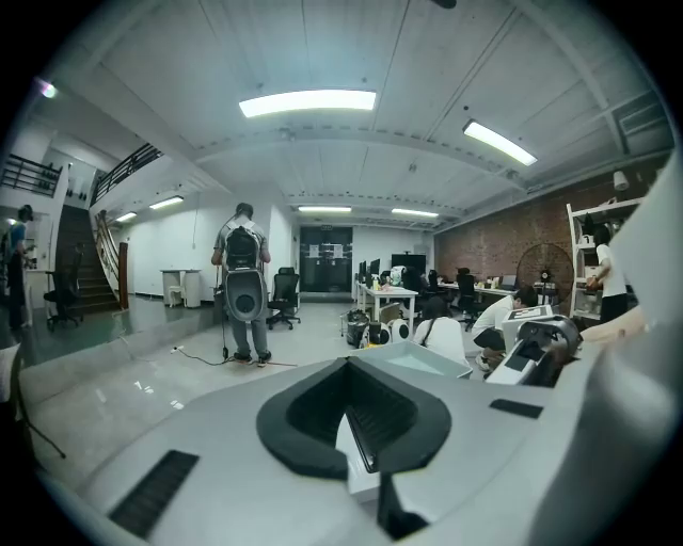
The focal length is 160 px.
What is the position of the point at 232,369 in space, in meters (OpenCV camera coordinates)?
(-1.139, 0.961, 1.319)

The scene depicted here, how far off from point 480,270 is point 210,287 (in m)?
5.986

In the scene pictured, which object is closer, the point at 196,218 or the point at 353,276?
the point at 196,218

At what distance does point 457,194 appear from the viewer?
9.689 ft

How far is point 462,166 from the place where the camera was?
2.013 m

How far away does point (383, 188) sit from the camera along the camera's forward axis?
3142 millimetres

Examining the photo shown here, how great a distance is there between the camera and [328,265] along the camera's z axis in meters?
4.487

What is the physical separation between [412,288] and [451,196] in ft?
7.822

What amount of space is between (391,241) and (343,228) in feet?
4.700

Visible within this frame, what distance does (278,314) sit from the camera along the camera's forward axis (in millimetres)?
2935

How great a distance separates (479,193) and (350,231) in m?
3.357

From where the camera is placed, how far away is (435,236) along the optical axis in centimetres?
469.9

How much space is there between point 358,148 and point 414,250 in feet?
11.065

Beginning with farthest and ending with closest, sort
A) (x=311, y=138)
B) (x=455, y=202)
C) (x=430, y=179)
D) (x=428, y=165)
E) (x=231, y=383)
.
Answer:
(x=455, y=202), (x=430, y=179), (x=428, y=165), (x=311, y=138), (x=231, y=383)

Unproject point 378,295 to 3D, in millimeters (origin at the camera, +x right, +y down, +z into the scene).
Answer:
(447, 264, 2053)

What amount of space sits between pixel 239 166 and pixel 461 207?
5.067 meters

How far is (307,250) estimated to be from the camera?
445.6 cm

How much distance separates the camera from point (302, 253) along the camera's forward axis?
14.589 feet

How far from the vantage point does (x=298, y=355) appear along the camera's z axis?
177.7 centimetres

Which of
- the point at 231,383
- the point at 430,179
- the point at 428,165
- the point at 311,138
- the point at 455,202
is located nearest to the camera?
the point at 231,383

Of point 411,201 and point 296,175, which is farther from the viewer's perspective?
point 411,201

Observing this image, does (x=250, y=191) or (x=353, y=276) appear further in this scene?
(x=353, y=276)

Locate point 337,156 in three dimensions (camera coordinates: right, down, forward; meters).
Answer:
(-0.093, -1.840, 2.150)
